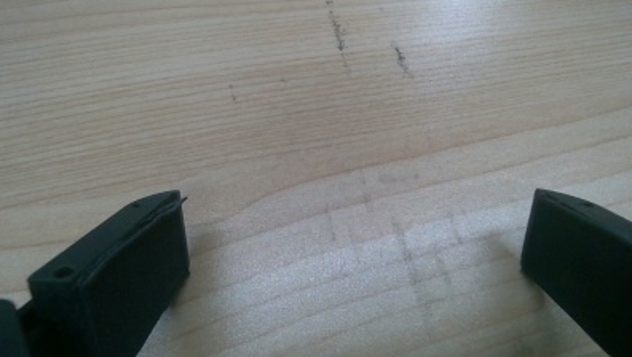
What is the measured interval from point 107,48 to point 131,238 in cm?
10.7

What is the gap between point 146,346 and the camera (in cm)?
9.1

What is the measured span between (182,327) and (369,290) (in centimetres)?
5.2

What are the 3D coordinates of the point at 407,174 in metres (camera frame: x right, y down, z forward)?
(0.030, -0.001, 0.112)

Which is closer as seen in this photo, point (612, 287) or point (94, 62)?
point (612, 287)

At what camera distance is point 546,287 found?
8.4 centimetres

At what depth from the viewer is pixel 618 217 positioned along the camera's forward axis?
6.6 cm

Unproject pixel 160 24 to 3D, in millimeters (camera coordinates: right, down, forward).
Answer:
(-64, -63, 142)

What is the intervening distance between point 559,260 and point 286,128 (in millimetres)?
86

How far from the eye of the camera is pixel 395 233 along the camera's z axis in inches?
4.09

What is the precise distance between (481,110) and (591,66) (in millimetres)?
51

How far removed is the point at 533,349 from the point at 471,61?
0.100 m

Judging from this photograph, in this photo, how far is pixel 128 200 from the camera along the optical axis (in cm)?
10.9

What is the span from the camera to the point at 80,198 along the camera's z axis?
0.359 ft

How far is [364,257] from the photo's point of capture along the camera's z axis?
0.332 ft

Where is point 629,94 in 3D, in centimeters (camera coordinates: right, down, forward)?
(11.4, -3.1, 12.5)

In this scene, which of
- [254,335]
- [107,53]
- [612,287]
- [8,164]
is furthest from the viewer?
[107,53]

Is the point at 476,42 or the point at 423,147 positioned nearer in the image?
the point at 423,147

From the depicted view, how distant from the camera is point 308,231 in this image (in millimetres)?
105

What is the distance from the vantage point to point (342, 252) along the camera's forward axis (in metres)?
0.102

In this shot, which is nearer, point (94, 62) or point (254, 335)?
point (254, 335)

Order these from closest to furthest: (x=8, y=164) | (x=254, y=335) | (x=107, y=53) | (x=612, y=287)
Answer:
(x=612, y=287), (x=254, y=335), (x=8, y=164), (x=107, y=53)

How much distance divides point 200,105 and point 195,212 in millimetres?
41
